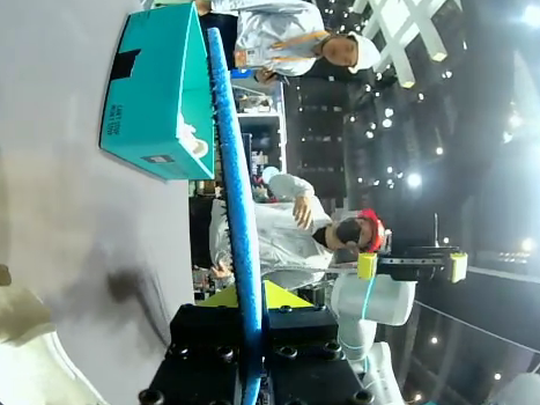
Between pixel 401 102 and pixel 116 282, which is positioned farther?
pixel 401 102

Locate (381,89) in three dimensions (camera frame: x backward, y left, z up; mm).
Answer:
(-5662, -3038, 3037)

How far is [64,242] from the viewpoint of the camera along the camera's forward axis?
0.226 m

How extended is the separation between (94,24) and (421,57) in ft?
20.318

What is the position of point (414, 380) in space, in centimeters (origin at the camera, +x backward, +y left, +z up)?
(-396.1, -350.3, -433.7)

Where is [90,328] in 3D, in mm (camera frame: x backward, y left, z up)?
(-249, 258, -185)

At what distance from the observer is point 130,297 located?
39.4 cm

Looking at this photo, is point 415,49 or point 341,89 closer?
point 415,49

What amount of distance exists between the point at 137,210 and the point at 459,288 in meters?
4.949

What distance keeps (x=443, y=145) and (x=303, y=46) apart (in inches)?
173.56

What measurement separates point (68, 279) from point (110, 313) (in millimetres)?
122

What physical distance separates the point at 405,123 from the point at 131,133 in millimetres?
6093

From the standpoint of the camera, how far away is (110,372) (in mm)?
259

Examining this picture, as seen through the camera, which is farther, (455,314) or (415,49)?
(415,49)

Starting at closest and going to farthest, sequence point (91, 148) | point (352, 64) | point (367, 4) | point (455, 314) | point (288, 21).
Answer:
1. point (91, 148)
2. point (288, 21)
3. point (352, 64)
4. point (455, 314)
5. point (367, 4)

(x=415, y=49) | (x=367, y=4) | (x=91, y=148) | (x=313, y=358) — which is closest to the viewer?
(x=313, y=358)

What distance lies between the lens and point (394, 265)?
0.930 feet

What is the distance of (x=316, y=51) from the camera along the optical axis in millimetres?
1216

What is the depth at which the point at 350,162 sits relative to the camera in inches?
259.35

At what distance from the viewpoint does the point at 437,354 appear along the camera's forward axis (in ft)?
11.731

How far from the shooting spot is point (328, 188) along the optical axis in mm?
6594

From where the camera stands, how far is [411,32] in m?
3.978

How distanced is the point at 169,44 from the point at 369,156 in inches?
270.04
